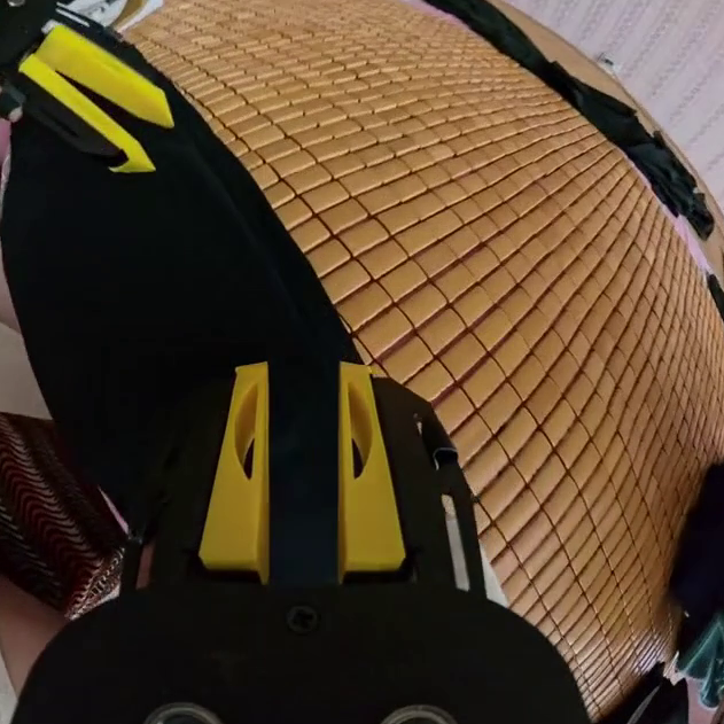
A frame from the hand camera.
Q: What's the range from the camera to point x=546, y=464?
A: ~26.4 centimeters
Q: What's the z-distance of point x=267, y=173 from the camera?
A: ~27.4 centimeters
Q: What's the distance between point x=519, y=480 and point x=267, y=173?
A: ~36.0 centimeters
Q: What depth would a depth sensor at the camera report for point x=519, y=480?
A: ~25.3 centimeters
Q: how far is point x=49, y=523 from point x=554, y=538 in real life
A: ~62.5 centimeters
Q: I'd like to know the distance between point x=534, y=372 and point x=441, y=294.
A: ~11.4 centimeters
